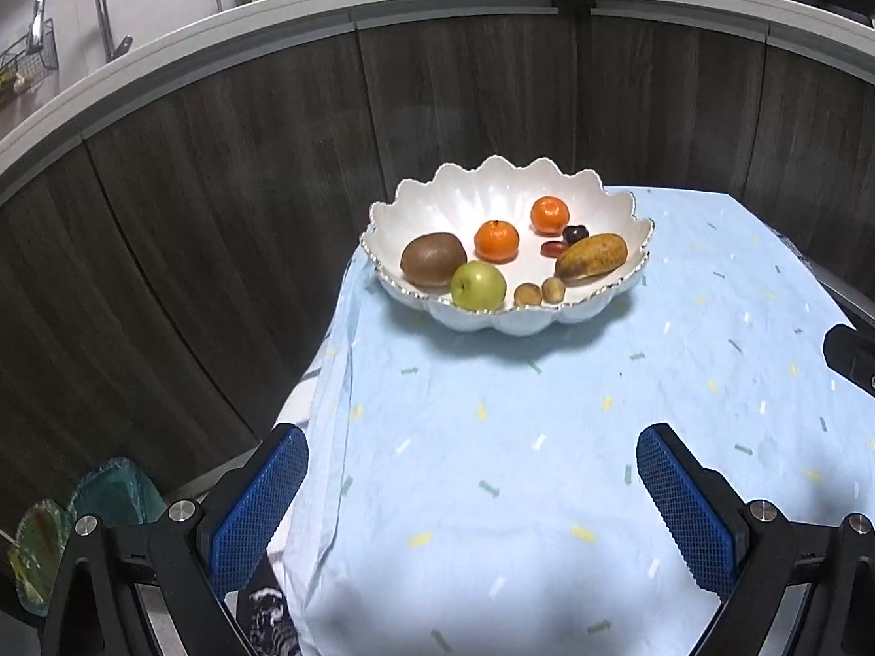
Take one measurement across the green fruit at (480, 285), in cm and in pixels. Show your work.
Real size ~ 4.9 cm
Endpoints: (450, 285), (506, 285)
Apparent size = 506 - 450 = 56 px
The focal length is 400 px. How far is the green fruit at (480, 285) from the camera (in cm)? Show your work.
Distance from the camera = focal length * real size / apparent size = 400 * 4.9 / 56 = 35.0 cm
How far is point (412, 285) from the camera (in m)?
0.382
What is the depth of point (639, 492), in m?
0.234
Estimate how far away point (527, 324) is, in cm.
29.8
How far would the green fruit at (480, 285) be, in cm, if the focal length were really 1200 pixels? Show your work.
Distance from the camera = focal length * real size / apparent size = 1200 * 4.9 / 56 = 105.0 cm
